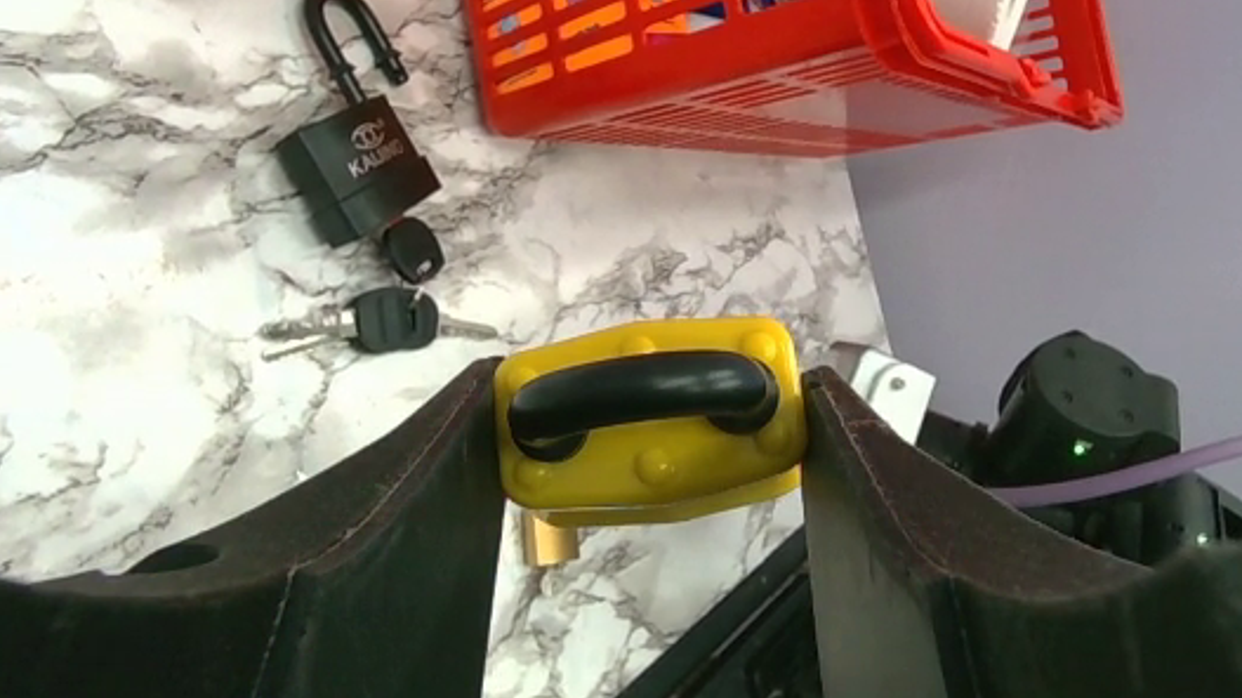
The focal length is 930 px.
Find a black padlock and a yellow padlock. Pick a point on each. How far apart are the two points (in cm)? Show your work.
Black padlock: pixel (352, 163), depth ≈ 36.6 cm
Yellow padlock: pixel (656, 420), depth ≈ 12.9 cm
Offset across the image ≈ 14.6 cm
Depth offset = 36.6 - 12.9 = 23.7 cm
Straight-line distance = sqrt(offset across the image^2 + depth offset^2) = sqrt(14.6^2 + 23.7^2) = 27.8 cm
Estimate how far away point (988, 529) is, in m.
0.081
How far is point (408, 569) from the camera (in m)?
0.089
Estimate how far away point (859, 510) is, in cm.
9.0
